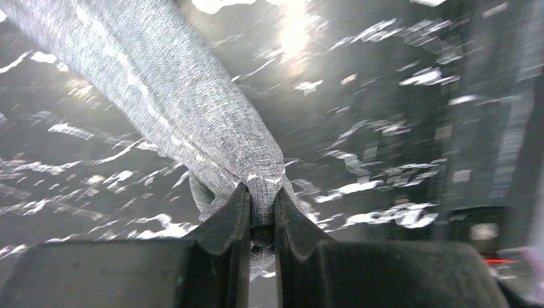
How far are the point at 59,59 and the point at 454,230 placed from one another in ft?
1.244

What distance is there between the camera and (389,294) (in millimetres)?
30

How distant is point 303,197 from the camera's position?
24.7 centimetres

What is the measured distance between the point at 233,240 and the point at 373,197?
0.212m

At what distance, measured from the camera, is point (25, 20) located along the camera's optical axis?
175 millimetres

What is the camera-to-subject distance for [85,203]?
8.62 inches

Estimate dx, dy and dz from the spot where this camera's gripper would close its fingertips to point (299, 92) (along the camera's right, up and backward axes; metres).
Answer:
(0.029, 0.069, -0.072)

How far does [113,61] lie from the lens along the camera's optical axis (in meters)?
0.192

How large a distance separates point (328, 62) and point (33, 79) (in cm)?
21.4

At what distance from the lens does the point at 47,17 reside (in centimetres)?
17.3

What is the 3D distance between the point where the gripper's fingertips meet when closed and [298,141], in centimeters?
9.3

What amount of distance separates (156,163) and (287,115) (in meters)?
0.111

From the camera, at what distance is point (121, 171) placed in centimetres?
21.6

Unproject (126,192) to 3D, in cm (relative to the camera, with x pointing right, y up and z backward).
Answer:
(-11.3, -2.8, -22.1)

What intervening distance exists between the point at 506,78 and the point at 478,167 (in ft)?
0.275

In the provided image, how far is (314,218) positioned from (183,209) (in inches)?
4.58

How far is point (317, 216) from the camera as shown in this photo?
254 mm

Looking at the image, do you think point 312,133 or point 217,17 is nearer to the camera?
point 217,17

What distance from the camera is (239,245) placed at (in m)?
0.077

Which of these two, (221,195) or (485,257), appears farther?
(485,257)

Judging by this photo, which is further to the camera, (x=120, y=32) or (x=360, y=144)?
(x=360, y=144)

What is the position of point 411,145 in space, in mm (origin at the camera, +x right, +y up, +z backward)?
(131, 10, -250)

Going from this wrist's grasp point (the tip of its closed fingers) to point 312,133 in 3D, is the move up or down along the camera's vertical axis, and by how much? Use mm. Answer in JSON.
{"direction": "up", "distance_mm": 37}

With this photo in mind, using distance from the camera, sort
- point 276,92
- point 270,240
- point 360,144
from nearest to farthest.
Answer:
1. point 270,240
2. point 276,92
3. point 360,144

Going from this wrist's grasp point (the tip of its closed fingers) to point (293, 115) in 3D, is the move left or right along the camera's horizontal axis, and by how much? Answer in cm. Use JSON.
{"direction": "right", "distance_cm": 2.4}

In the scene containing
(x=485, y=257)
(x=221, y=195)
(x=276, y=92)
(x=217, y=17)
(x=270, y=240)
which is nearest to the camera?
(x=270, y=240)

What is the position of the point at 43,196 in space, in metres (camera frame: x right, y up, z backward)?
(-0.173, -0.031, -0.212)
